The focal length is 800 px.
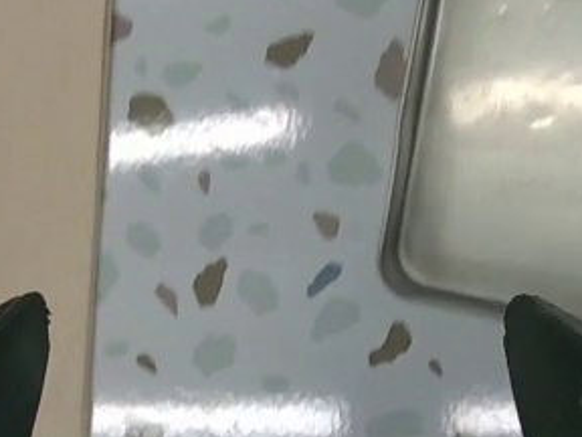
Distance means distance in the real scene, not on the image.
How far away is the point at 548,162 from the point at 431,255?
0.050 m

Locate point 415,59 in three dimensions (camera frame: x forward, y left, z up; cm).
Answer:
(27.6, -4.3, 5.5)

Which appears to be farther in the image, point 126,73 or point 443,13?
point 126,73

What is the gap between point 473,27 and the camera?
269 millimetres

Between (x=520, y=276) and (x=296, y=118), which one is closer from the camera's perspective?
(x=520, y=276)

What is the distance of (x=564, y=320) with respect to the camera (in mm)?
126

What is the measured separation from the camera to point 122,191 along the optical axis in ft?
1.043

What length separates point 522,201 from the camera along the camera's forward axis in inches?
10.41

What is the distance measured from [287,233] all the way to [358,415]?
2.79 inches

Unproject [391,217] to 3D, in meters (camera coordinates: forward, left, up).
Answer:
(0.281, -0.035, 0.000)

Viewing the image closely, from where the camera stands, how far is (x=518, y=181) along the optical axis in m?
0.265

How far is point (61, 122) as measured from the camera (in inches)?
12.74

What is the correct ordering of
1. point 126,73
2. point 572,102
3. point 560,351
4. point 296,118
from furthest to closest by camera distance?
point 126,73, point 296,118, point 572,102, point 560,351

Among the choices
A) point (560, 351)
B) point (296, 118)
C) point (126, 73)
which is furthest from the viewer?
point (126, 73)

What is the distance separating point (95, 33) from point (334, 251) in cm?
13.0

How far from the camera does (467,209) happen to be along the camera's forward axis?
0.889 ft

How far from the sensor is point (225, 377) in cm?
30.5

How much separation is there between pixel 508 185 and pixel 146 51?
148 millimetres

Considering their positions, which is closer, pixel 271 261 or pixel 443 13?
pixel 443 13

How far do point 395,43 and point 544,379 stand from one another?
0.173m

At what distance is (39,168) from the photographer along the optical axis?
32.8 cm

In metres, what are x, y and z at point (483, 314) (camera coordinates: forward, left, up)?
(0.271, -0.066, -0.033)

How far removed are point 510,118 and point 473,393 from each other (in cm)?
9.4
